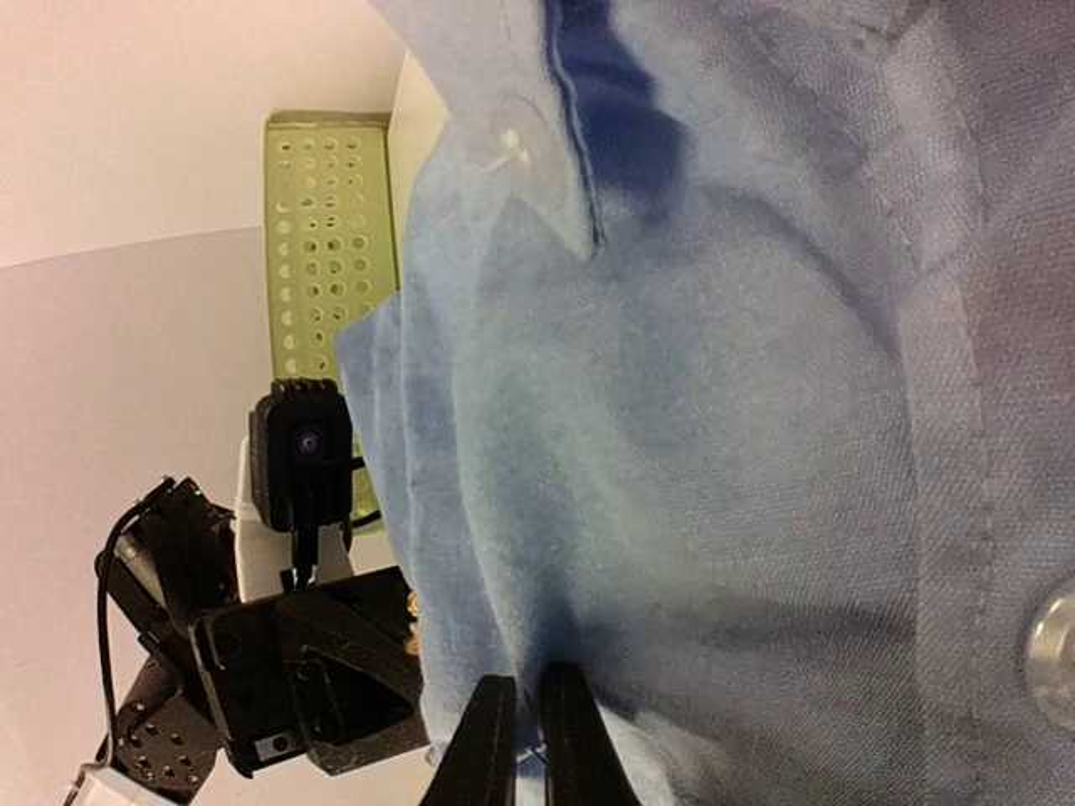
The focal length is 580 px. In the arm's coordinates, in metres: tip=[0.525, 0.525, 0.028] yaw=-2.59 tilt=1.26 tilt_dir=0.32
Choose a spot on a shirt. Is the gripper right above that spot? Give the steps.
Shirt: pixel (711, 390)
Where the gripper would land: (523, 698)
Offset right in the picture ≈ 0.013 m
Offset up in the picture ≈ 0.056 m
Picture right, in the arm's axes = (cos(yaw), sin(yaw)) = (cos(-2.59), sin(-2.59)) = (-0.852, -0.524)
Picture up, in the arm's axes = (-sin(yaw), cos(yaw)) = (0.524, -0.852)
Move = offset right × picture right + offset up × picture up = 0.013 × (-0.852, -0.524) + 0.056 × (0.524, -0.852) = (0.018, -0.055) m
Target = tip + move = (0.525, 0.525) + (0.018, -0.055) = (0.543, 0.470) m
Length of the move = √(0.018² + (-0.055)²) = 0.058 m
Lined up (within 0.02 m)? 0.058 ≥ 0.02, so no
